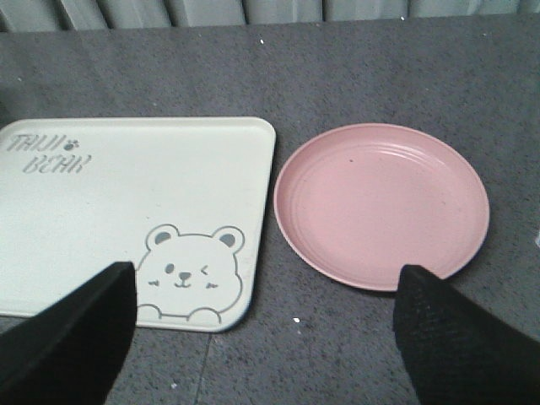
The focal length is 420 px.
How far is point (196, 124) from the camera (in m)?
0.542
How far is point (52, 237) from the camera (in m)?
0.458
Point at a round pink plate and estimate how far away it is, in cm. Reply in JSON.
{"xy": [374, 198], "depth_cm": 43.7}
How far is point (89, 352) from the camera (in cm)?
9.1
